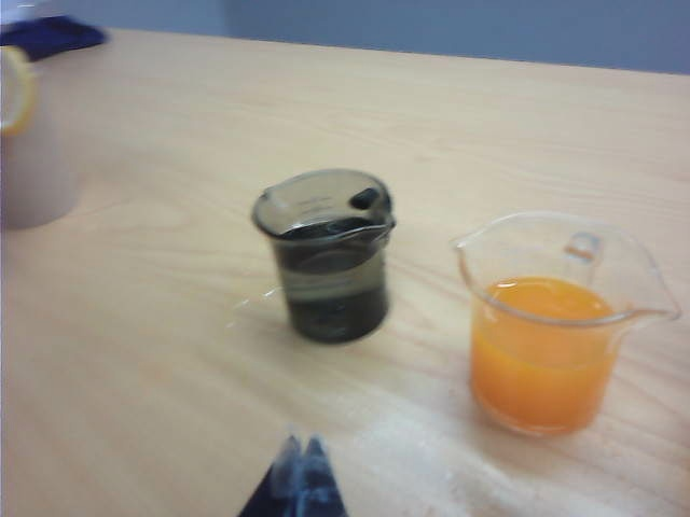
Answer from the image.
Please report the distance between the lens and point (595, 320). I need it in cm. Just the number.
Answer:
15.7
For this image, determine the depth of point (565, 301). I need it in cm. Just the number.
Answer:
17.6
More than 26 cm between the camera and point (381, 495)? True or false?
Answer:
false
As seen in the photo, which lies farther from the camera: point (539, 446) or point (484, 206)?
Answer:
point (484, 206)
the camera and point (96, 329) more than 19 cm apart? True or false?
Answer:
true
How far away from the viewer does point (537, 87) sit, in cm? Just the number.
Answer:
45.0
